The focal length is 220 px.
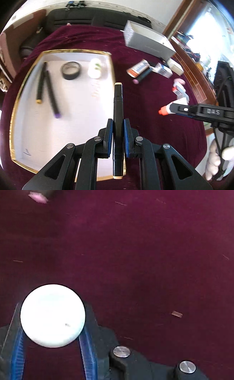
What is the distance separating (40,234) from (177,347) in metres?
0.17

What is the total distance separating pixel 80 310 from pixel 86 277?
97 millimetres

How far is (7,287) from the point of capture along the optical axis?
209 millimetres

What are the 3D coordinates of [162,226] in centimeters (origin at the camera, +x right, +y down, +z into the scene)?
(4.2, -5.0, 18.9)

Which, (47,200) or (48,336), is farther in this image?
(47,200)

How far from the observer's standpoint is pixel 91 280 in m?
0.20

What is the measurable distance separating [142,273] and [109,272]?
0.096 feet

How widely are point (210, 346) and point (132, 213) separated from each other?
0.14m

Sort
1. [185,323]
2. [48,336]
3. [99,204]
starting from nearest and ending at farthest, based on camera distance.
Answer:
1. [48,336]
2. [185,323]
3. [99,204]

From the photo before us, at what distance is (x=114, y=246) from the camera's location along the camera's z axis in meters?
0.20

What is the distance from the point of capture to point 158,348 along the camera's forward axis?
177 mm

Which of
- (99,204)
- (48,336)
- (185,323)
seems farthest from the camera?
(99,204)

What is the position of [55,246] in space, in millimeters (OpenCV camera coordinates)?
(-60, -38, 205)

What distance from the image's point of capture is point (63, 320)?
97 millimetres

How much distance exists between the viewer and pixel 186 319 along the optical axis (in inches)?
6.94

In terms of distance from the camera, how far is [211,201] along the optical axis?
18.3cm

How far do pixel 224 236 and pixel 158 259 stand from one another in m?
0.07

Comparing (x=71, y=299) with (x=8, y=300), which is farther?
(x=8, y=300)

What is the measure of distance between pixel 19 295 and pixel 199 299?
0.17 metres

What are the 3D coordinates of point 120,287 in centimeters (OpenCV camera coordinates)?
(0.3, 0.2, 19.0)

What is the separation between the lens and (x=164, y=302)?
181 millimetres

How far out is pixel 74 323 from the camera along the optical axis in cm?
9.8
